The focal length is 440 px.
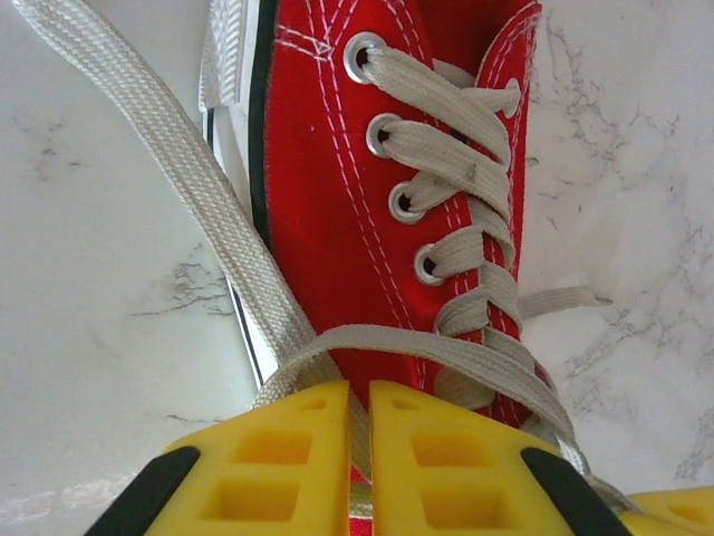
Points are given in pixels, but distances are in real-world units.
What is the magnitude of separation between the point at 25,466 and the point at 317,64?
4.20 inches

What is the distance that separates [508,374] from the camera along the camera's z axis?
0.085 m

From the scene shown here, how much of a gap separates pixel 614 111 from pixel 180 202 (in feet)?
0.720

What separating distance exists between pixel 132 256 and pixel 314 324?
0.154 ft

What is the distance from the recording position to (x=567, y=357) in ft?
0.732

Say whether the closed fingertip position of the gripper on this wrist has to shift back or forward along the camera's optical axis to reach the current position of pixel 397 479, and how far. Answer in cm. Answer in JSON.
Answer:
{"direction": "back", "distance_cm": 3.7}

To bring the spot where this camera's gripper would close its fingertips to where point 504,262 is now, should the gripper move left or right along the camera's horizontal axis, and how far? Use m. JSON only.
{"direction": "right", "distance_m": 0.035}

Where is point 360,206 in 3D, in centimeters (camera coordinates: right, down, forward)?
(0.1, -1.3, 9.4)

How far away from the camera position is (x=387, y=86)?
90 mm

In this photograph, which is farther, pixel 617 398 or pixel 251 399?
pixel 617 398

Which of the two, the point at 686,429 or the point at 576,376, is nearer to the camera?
the point at 576,376

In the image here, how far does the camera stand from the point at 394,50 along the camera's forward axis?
8.9cm

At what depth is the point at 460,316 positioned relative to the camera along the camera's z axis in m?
0.099

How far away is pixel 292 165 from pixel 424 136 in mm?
29

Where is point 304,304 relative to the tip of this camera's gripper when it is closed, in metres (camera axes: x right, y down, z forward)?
(-0.012, -0.022, -0.001)

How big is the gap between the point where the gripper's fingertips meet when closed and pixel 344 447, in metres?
0.025

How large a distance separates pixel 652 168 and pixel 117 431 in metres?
0.293

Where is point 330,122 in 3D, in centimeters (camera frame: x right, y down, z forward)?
(-0.5, -3.0, 9.0)

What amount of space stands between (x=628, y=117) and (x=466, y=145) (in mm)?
185

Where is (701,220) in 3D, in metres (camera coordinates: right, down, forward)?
(0.249, -0.033, 0.311)

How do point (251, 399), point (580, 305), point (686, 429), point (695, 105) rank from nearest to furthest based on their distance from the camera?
1. point (251, 399)
2. point (580, 305)
3. point (695, 105)
4. point (686, 429)

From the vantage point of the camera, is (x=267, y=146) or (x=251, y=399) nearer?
(x=267, y=146)

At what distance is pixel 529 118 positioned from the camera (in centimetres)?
18.3

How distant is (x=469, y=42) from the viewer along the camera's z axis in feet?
0.344

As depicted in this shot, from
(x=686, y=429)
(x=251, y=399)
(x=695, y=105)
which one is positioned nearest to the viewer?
(x=251, y=399)

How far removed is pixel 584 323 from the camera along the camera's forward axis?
229mm

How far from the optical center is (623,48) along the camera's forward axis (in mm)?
221
